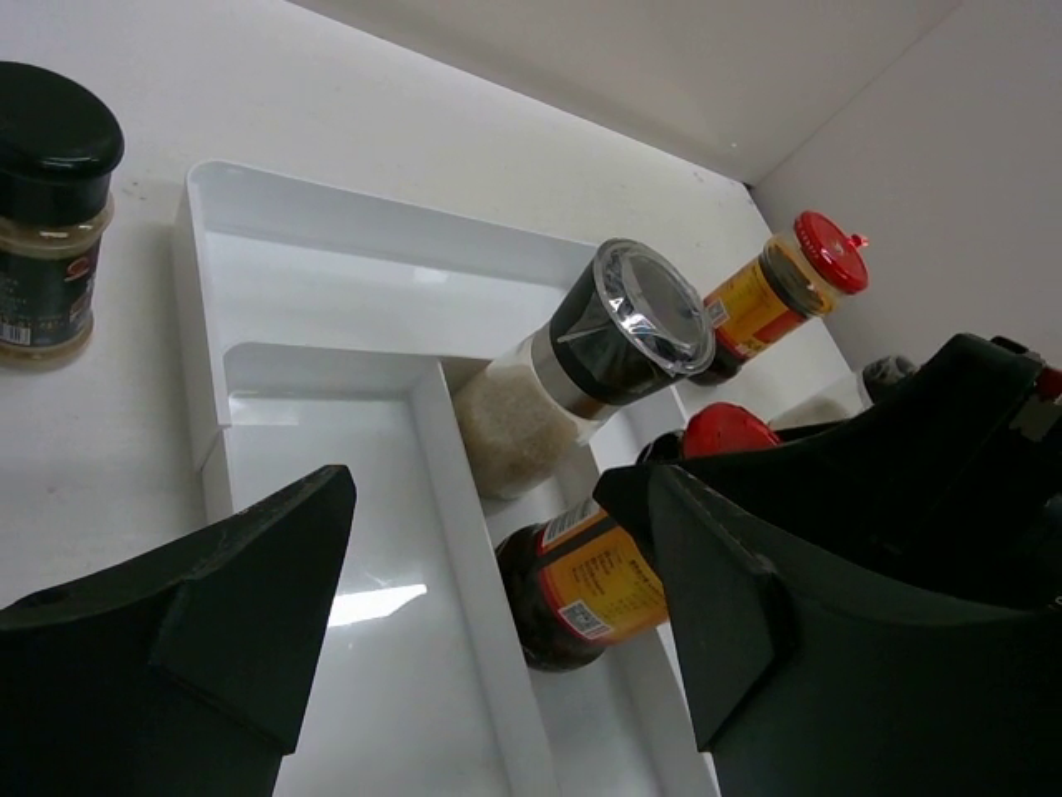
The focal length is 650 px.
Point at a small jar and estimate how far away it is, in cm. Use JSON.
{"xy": [808, 266], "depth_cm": 41.4}
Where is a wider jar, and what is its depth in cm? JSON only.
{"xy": [60, 136], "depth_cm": 17.7}
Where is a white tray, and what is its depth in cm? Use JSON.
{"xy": [329, 303], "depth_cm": 33.5}
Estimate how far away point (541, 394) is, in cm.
27.5
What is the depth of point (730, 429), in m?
0.215
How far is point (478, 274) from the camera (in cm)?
41.3
